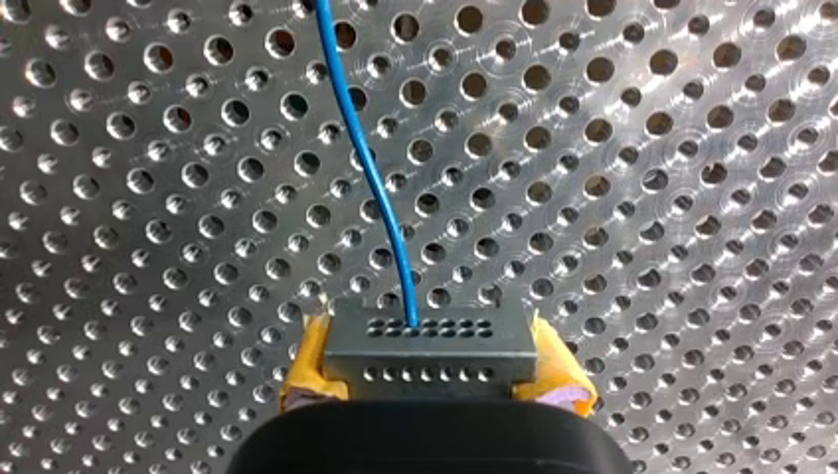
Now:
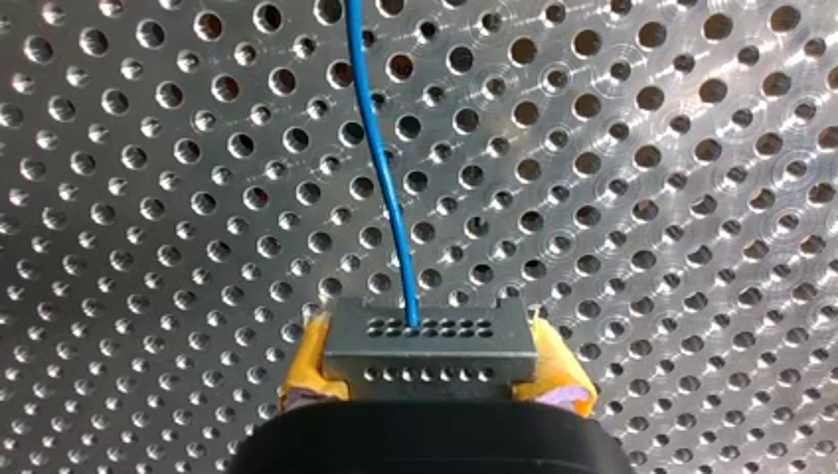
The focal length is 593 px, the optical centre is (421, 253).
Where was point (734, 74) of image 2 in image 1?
[619, 52]
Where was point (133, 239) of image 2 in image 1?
[16, 226]
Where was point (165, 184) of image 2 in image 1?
[44, 167]
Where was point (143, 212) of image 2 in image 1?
[24, 197]
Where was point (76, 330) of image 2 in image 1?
out of view
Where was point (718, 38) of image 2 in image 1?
[601, 15]
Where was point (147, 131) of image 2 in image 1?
[21, 111]
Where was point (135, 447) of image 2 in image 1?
[39, 440]
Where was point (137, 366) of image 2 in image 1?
[33, 357]
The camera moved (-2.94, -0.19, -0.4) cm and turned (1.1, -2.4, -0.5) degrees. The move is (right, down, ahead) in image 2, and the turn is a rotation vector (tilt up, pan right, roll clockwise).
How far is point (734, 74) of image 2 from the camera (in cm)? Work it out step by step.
Same point in image 1: (619, 52)
Lens distortion: small
Without the rotation = (619, 52) rotated by (-1.1, 2.4, 0.5) degrees = (647, 64)
Parallax in x = 647 - 734 = -87 px
Pixels from centre = 647 - 421 = 226 px
Depth = (focal length * move right - pixels from centre * move ahead) / parallax = (593 * (-2.94) - 226 * (-0.4)) / (-87) = (-1743.42 - (-90.4)) / (-87) = -1653.02 / (-87) = 19.0 cm
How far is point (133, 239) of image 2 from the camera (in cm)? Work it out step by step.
Same point in image 1: (16, 226)
Lens distortion: small
Without the rotation = (16, 226) rotated by (-1.1, 2.4, 0.5) degrees = (52, 235)
Parallax in x = 52 - 133 = -81 px
Pixels from centre = 52 - 421 = -369 px
Depth = (focal length * move right - pixels from centre * move ahead) / parallax = (593 * (-2.94) - (-369) * (-0.4)) / (-81) = (-1743.42 - 147.6) / (-81) = -1891.02 / (-81) = 23.3 cm
